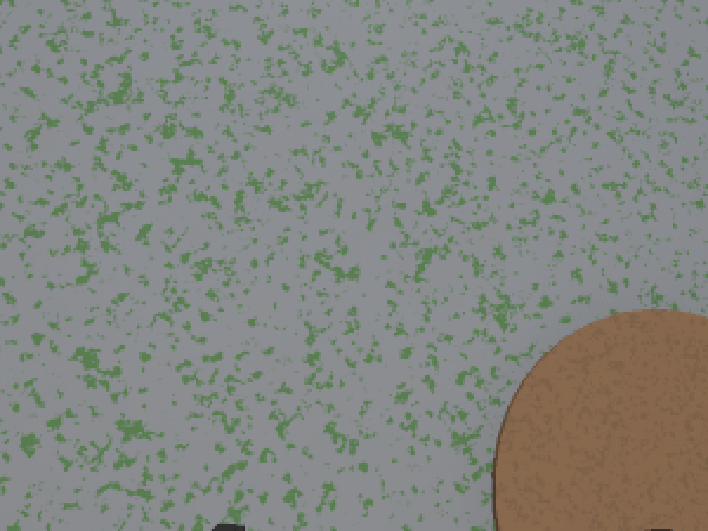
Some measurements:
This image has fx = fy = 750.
What's the depth to the surface at column 572, row 433? Give it in centimetres. Leave out the unit.
Answer: 19.8
What's the depth to the coaster seen at column 680, row 463? Give it in centimetres. Leave out the unit.
Answer: 19.8
What's the depth to the surface at column 461, row 71? Give it in centimetres. Leave out the unit.
Answer: 22.9
What's the depth to the surface at column 647, row 430? Give it in centimetres. Leave out the unit.
Answer: 20.0
What's the depth to the surface at column 518, row 470? Give it in centimetres. Leave out the unit.
Answer: 19.5
How long would a straight line from the surface at column 572, row 433 to the coaster seen at column 680, row 463 be? Give it in centimetres. Leave out the unit.
Answer: 3.1
